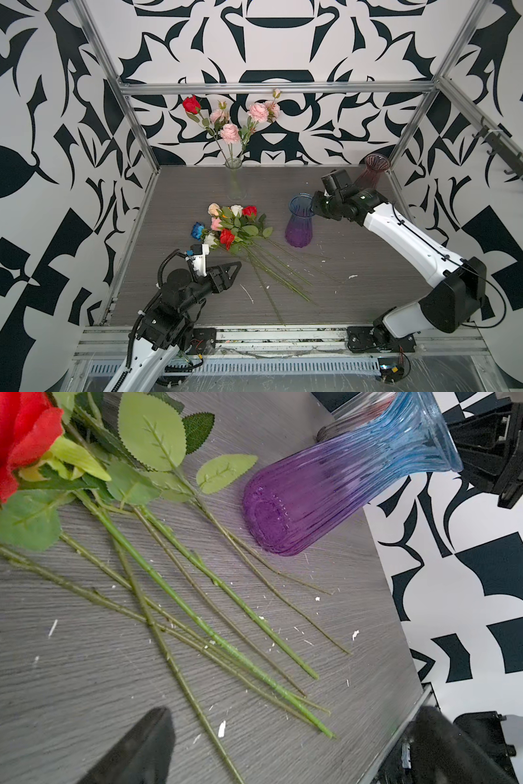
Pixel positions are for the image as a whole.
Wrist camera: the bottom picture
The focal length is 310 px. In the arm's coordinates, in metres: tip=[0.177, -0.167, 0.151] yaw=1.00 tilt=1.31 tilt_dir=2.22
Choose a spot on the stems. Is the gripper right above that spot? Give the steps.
Stems: pixel (233, 598)
Spot straight below the gripper: (63, 768)
Gap right in the image ≈ 0.099 m
Gap up in the image ≈ 0.138 m
Image right, in the arm's axes = (cos(yaw), sin(yaw)) = (cos(1.00), sin(1.00)) = (0.540, 0.841)
Image up, in the arm's axes = (-sin(yaw), cos(yaw)) = (-0.841, 0.540)
Move = gap right · image right + gap up · image up = 0.099 · (0.540, 0.841) + 0.138 · (-0.841, 0.540) = (-0.063, 0.158) m
Goal = tip + move = (0.177, -0.167) + (-0.063, 0.158) = (0.114, -0.009) m
Distance to move = √((-0.063)² + 0.158²) = 0.170 m
Lined up (within 0.02 m)? 0.170 ≥ 0.02, so no
